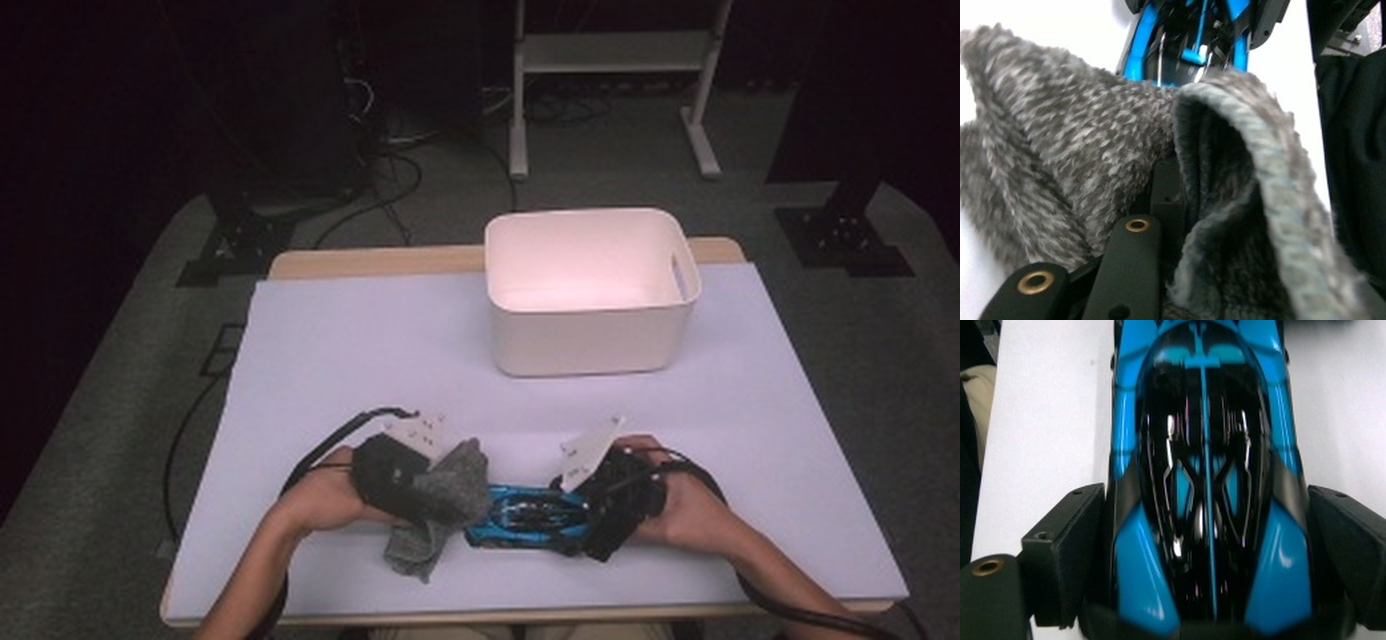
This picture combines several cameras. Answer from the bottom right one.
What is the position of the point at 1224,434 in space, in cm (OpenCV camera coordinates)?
(1.4, -1.2, 7.7)

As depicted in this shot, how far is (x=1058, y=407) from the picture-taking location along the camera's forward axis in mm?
131

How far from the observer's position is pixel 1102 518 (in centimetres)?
8.4

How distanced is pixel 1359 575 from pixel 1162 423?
0.198 feet

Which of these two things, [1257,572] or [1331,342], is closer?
[1257,572]

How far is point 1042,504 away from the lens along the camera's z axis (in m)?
0.116

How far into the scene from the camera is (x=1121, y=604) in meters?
0.067

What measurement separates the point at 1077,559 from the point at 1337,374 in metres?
0.132

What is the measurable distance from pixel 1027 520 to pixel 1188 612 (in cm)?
7.9

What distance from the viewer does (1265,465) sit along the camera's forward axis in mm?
77

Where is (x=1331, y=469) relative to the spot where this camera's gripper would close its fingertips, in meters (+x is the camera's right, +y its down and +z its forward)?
(0.053, -0.011, 0.002)

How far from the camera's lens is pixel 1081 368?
137 mm

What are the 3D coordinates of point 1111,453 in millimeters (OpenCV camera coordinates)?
(-18, -7, 83)

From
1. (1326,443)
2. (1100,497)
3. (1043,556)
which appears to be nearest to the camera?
(1043,556)

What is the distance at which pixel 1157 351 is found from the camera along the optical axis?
87mm

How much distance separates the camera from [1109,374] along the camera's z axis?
135mm

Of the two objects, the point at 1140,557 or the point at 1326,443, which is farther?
the point at 1326,443

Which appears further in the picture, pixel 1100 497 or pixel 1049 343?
pixel 1049 343

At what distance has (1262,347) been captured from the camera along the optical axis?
3.48 inches

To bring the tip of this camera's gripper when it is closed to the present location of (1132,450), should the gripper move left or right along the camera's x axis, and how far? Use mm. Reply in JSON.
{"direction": "left", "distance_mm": 21}

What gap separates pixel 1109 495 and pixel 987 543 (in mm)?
67

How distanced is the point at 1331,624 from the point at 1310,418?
0.086 meters

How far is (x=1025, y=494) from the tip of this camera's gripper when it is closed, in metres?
0.070

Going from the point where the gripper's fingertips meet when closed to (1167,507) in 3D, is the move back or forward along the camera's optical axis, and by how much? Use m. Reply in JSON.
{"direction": "back", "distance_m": 0.040}

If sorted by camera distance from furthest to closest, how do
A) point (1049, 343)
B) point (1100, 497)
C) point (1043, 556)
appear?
point (1049, 343)
point (1100, 497)
point (1043, 556)

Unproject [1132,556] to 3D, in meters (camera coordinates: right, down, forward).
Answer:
(-0.010, 0.019, 0.070)

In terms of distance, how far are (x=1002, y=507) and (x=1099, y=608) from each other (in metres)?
0.073
